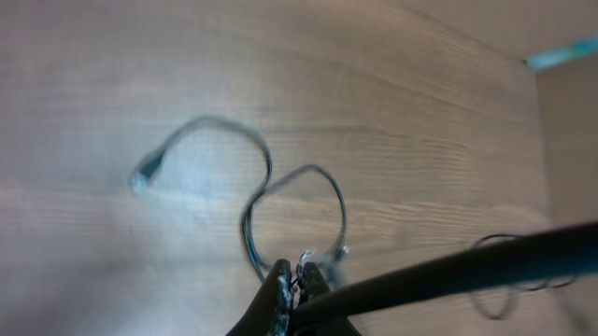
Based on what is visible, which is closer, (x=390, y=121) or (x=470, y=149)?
(x=390, y=121)

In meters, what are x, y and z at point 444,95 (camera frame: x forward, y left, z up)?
(0.605, -0.289, 0.146)

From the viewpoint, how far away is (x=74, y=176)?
0.30 metres

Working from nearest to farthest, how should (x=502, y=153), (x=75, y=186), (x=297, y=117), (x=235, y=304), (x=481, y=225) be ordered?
(x=75, y=186) → (x=235, y=304) → (x=297, y=117) → (x=481, y=225) → (x=502, y=153)

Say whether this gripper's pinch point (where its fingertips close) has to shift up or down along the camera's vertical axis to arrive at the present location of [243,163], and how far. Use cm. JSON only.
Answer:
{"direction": "up", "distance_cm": 4.0}

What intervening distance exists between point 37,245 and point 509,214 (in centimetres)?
81.1

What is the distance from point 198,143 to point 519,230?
0.72 meters

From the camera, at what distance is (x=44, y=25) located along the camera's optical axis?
30.4cm

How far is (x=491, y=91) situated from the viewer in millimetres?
692

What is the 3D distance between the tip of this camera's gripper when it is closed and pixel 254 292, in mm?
309

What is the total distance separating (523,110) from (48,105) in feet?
3.07

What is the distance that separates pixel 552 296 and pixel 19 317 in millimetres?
975

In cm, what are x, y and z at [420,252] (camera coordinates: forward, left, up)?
(52.1, -20.6, -14.5)

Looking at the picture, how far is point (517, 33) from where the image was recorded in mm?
658

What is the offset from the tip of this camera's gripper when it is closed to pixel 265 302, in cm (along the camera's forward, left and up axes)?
(-2.9, 0.6, 0.4)

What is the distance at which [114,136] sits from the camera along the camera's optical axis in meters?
0.32

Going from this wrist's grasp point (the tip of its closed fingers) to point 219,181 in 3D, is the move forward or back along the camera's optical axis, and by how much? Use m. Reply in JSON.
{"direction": "forward", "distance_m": 0.275}

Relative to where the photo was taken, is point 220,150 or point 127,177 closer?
point 127,177

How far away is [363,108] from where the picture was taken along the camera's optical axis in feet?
1.63

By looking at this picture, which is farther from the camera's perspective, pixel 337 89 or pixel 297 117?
pixel 337 89

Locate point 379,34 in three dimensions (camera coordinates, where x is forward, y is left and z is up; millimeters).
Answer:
(536, -141, 239)

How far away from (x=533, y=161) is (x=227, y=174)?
76.8 centimetres

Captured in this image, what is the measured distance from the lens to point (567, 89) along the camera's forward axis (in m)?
0.75

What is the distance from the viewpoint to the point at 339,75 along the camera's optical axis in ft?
1.58

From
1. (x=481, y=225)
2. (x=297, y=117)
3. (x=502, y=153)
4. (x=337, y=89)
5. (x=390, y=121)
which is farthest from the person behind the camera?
(x=502, y=153)

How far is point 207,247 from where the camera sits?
1.163ft

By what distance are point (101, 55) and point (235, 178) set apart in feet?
0.65
